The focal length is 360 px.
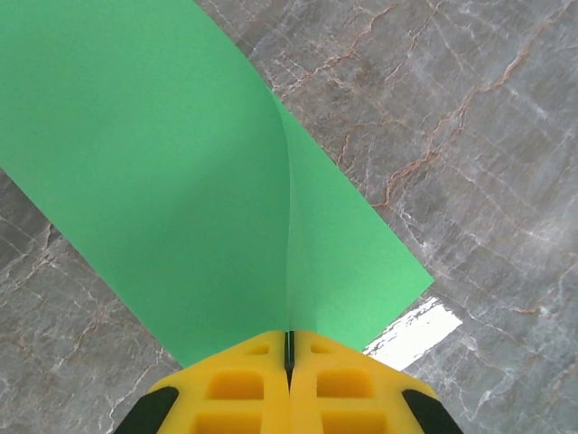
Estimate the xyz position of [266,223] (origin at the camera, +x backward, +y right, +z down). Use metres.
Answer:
(-0.138, -0.007, 0.002)

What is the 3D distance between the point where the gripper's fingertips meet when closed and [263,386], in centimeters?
2.7

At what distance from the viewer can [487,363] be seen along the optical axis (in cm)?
14.6

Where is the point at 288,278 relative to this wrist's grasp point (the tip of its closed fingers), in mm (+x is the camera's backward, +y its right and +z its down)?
(-45, 0, -11)

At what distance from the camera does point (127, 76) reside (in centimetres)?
13.6

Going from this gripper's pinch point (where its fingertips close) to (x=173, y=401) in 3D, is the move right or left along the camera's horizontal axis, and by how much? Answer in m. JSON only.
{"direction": "left", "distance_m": 0.020}

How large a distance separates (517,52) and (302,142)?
0.10m

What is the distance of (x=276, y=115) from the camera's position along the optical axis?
141 millimetres

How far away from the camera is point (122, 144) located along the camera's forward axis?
0.14m

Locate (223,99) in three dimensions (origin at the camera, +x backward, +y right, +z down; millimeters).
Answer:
(-139, -24, -47)

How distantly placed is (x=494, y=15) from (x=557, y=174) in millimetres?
74

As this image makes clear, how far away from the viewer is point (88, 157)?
133 millimetres

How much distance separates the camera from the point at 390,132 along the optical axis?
14.6cm

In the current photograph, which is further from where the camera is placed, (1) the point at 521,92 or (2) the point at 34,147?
(1) the point at 521,92

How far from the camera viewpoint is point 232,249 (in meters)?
0.14

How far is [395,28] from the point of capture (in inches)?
5.83

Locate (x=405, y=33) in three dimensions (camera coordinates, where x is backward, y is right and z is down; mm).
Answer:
(-148, 51, -77)

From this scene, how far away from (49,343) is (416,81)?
176mm

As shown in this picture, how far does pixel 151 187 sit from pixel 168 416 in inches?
3.77

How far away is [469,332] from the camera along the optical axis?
14.6 cm

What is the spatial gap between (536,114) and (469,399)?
0.408 feet

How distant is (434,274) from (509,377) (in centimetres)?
5.4

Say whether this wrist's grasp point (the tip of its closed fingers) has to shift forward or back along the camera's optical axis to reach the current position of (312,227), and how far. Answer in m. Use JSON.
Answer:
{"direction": "forward", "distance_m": 0.046}
